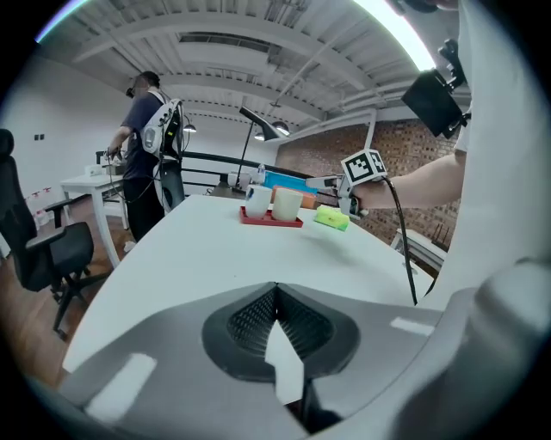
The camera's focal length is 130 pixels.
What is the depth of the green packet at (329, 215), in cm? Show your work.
True span ≈ 14.1 cm
Edges: (316, 211), (349, 223)
Span in the image = √((349 - 316)² + (223 - 211)²) = 35 px
Depth = focal length × true span / span in the image = 130 × 14.1 / 35 = 52.4 cm
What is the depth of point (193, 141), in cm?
413.1
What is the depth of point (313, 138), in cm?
347.6
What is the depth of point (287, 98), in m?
2.535
